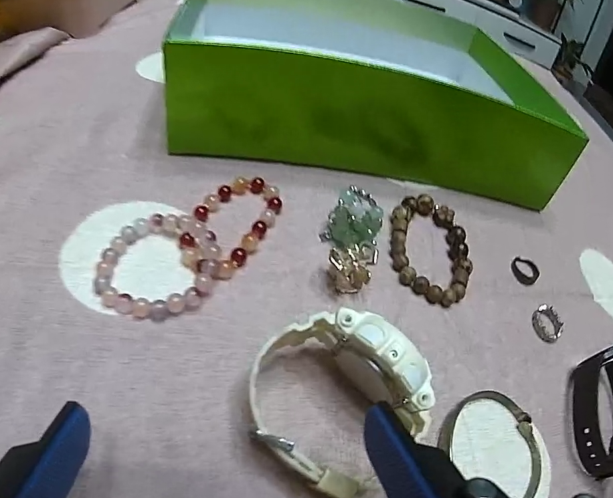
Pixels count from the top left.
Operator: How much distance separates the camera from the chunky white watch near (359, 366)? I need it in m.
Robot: 0.142 m.
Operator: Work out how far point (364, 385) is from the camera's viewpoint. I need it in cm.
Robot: 14.9 cm.
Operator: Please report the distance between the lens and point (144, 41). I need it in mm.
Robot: 343 mm.
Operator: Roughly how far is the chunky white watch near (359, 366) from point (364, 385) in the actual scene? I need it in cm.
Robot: 1.3 cm.
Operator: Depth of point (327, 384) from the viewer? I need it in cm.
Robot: 16.0 cm.
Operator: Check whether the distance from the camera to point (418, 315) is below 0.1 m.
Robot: No.
